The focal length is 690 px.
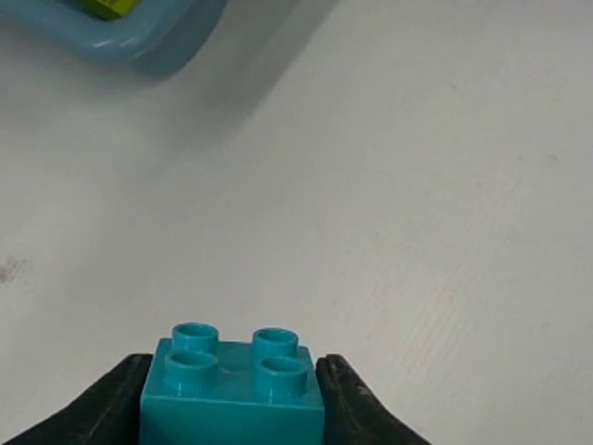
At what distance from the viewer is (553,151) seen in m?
0.383

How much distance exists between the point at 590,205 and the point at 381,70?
5.42 inches

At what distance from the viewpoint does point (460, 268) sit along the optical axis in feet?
1.170

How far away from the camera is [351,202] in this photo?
376 millimetres

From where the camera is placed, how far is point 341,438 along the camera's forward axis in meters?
0.098

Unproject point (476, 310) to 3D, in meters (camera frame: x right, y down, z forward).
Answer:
(0.090, 0.045, 0.346)

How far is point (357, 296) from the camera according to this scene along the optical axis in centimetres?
35.3

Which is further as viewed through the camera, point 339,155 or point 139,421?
point 339,155

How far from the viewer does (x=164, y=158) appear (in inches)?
15.57

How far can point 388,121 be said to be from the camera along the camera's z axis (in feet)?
1.303

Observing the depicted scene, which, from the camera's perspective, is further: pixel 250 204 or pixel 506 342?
pixel 250 204

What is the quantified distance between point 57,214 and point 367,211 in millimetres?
174

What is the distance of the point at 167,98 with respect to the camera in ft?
1.355

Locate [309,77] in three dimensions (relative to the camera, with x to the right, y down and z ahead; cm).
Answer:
(0.7, -8.4, 41.3)

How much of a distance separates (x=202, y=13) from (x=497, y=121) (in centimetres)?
17.3

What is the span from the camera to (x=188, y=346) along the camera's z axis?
0.423 feet

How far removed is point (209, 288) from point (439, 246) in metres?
0.122

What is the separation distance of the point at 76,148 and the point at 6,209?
2.13 inches

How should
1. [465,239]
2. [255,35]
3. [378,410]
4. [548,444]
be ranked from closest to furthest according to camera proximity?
[378,410] < [548,444] < [465,239] < [255,35]

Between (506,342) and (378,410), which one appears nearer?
(378,410)

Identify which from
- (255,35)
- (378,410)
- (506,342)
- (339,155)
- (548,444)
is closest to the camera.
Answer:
(378,410)

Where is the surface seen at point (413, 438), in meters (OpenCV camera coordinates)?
(0.017, 0.031, 0.096)

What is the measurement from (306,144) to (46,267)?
0.160 m
